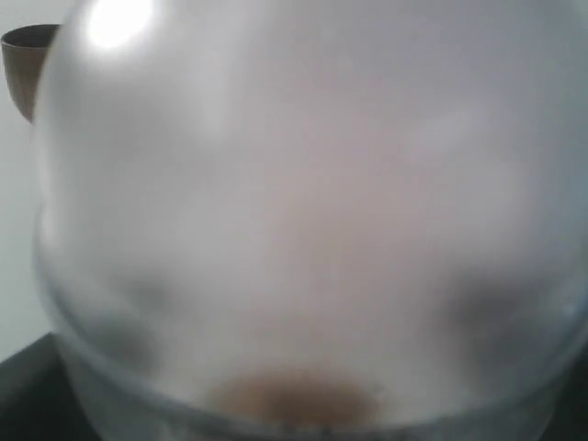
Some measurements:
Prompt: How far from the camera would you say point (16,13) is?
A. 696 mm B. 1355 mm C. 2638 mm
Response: A. 696 mm

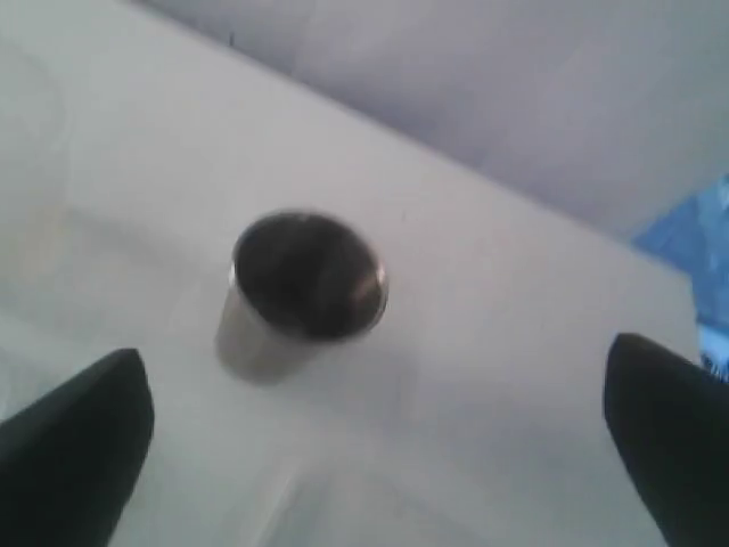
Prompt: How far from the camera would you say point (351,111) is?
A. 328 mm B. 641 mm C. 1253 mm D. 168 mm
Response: B. 641 mm

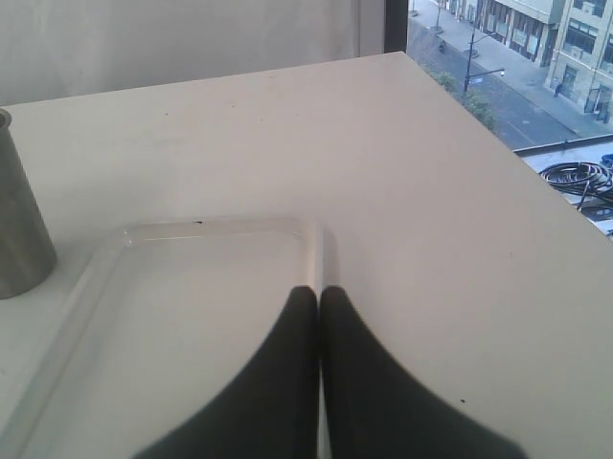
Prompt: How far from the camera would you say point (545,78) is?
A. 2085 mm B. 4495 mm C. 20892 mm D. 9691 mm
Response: A. 2085 mm

